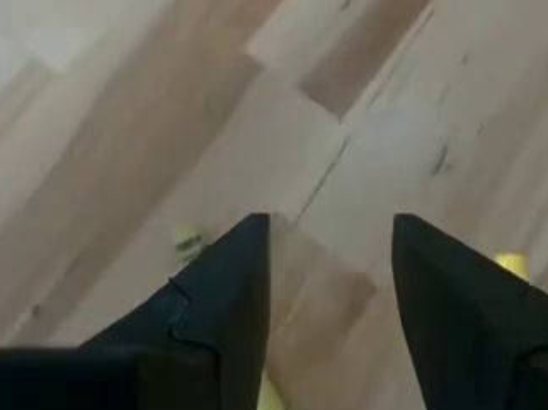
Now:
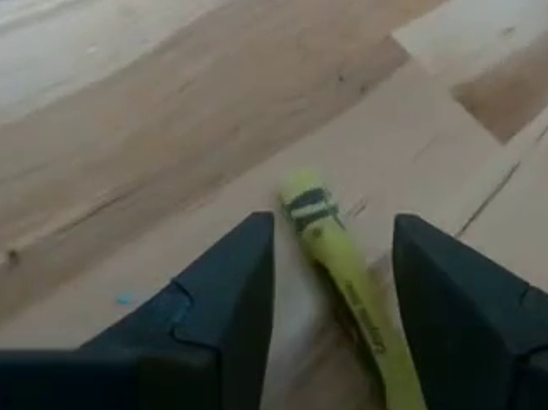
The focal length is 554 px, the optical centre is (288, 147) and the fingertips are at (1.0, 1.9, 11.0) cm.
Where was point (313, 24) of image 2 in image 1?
[181, 65]
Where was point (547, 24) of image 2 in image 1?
out of view
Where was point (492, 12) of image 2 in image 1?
out of view
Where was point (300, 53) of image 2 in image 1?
[176, 98]
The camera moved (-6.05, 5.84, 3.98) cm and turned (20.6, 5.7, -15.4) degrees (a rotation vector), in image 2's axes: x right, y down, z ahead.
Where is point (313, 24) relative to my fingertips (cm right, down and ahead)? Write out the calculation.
Same point in image 1: (181, 65)
Lens distortion: small
With the camera's turn undone = (181, 65) rotated by (-20.6, -5.7, 15.4) degrees = (122, 230)
Shift in y = 230 - 24 = 206 px
Pixels from centre = 230 - 147 = 83 px
Depth = (focal length * move down - pixels from centre * move ahead) / shift = (554 * 5.84 - 83 * 3.98) / 206 = (3235.36 - 330.34) / 206 = 2905.02 / 206 = 14.1 cm
Right of the camera = (x - centre x) * depth / focal length = (313 - 288) * 14.1 / 554 = 0.6 cm
Down from the camera = (y - centre y) * depth / focal length = (24 - 147) * 14.1 / 554 = -3.1 cm
Offset = (right, down, depth) - fingertips = (0.6, -3.1, 14.1) - (1.0, 1.9, 11.0) = (-0.4, -5.0, 3.1) cm
Would the fingertips close on that exact spot? no
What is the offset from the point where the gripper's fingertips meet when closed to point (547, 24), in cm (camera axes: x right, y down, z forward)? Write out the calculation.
Same point in image 1: out of view, so can't triangulate
Depth by eye ~ 16.8 cm
Right of the camera = (x - centre x) * depth / focal length = (547 - 288) * 16.8 / 554 = 7.9 cm
Down from the camera = (y - centre y) * depth / focal length = (24 - 147) * 16.8 / 554 = -3.7 cm
Offset = (right, down, depth) - fingertips = (7.9, -3.7, 16.8) - (1.0, 1.9, 11.0) = (6.9, -5.6, 5.8) cm
Would the fingertips close on that exact spot? no
